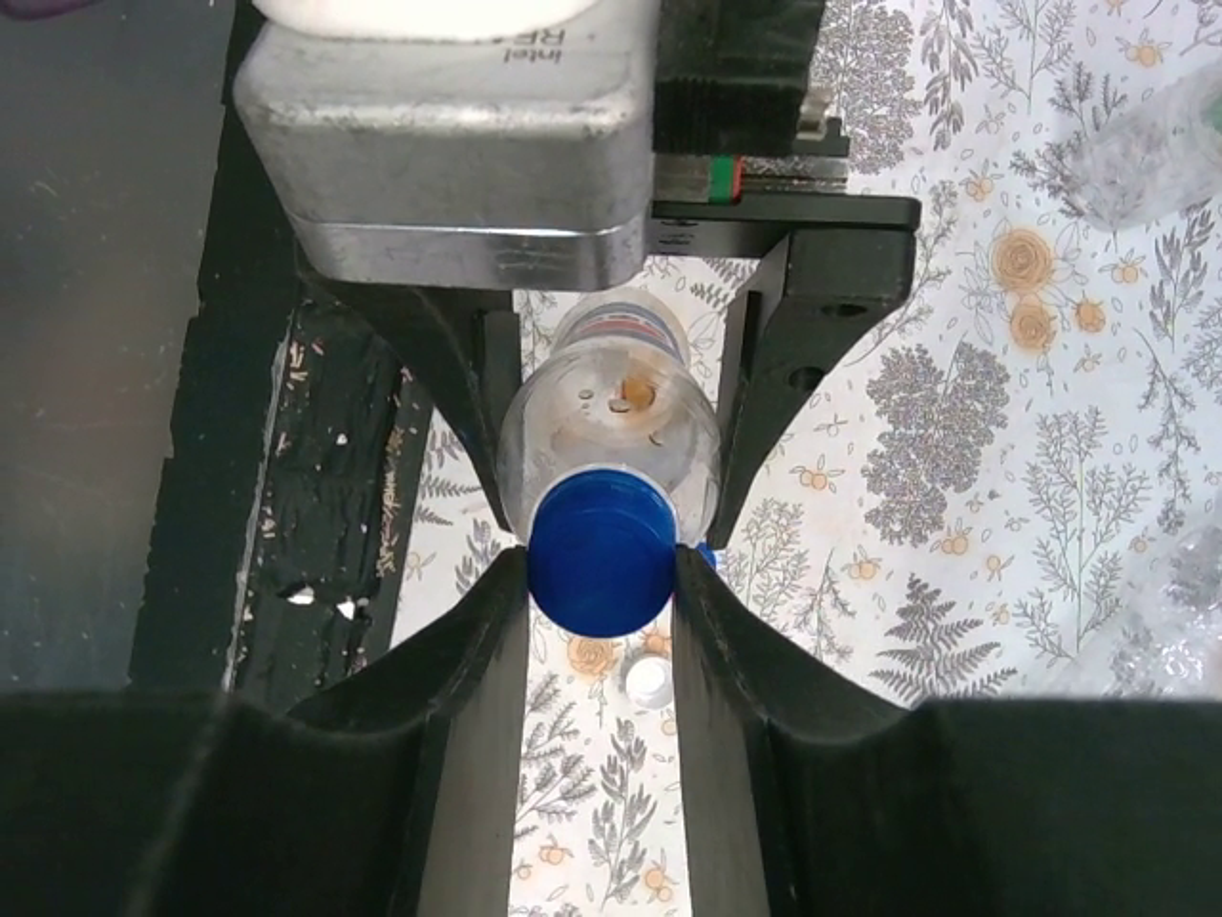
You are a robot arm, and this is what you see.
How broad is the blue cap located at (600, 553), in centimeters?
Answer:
2.8
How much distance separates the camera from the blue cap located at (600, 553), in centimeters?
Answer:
14.4
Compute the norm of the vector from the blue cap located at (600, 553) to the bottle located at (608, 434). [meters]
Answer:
0.040
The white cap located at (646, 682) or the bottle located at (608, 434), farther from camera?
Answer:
white cap
